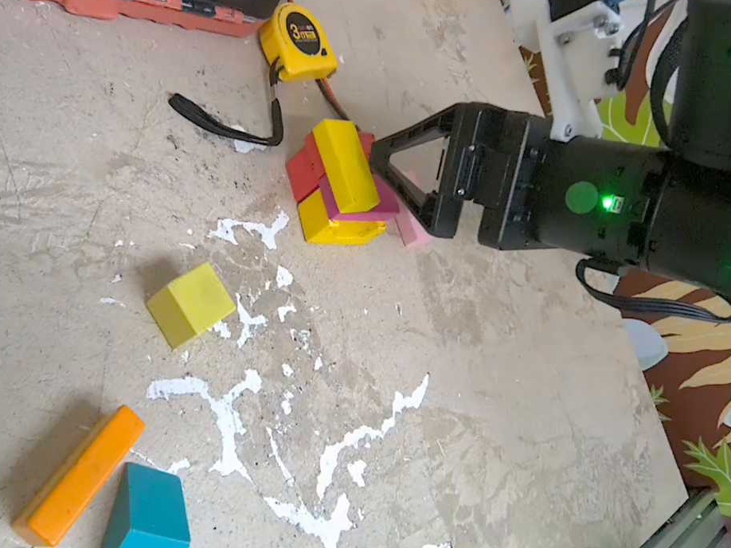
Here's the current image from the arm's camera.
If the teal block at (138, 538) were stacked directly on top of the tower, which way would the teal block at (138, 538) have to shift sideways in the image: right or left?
right
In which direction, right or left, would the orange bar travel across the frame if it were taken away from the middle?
left
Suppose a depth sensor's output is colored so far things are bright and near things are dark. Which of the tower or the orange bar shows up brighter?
the tower
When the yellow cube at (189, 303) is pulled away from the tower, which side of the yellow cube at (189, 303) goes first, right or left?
left
